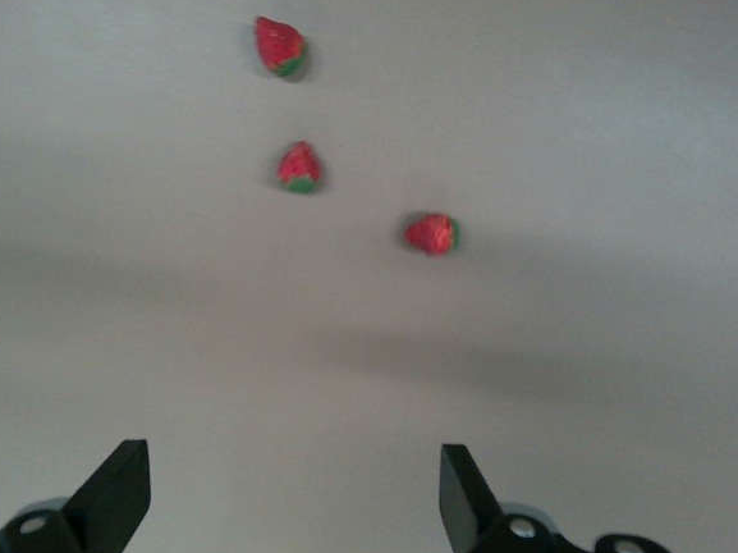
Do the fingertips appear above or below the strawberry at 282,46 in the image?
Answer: below
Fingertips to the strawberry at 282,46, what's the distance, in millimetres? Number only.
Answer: 264
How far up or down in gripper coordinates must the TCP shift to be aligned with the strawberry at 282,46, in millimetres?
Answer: up 188
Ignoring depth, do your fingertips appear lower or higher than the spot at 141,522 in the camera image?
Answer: higher
